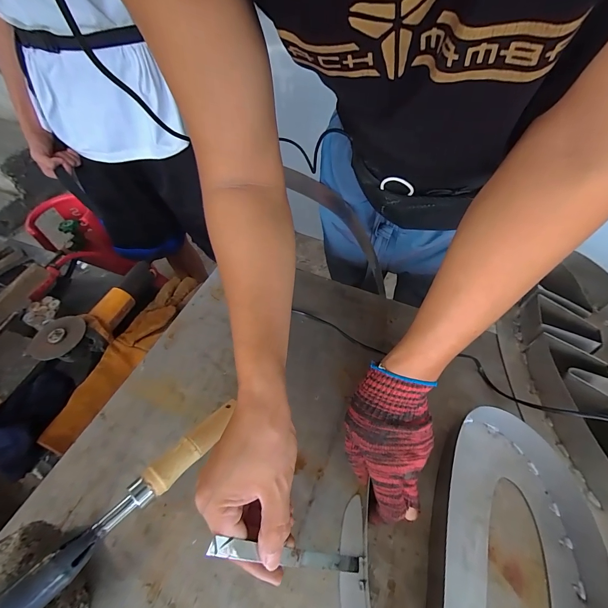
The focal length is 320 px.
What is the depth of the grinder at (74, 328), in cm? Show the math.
Opposite edges: (31, 357), (155, 278)
Physical size ≈ 31.2 cm
Size in the image = √((155 − 31)² + (357 − 278)²) = 147 px
Depth = focal length × physical size / size in the image = 320 × 31.2 / 147 = 67.9 cm
